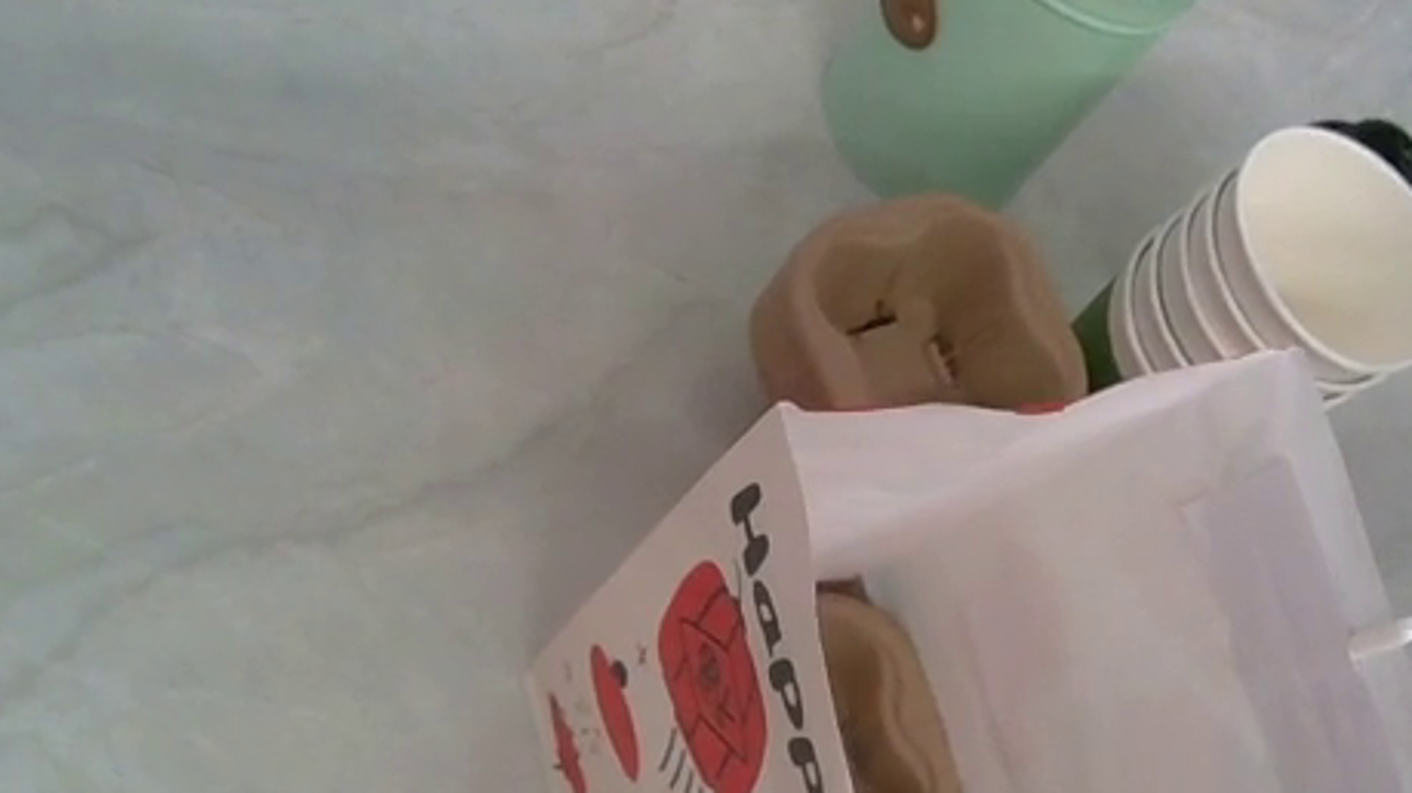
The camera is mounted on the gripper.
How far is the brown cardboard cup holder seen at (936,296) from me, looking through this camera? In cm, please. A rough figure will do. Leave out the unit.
46
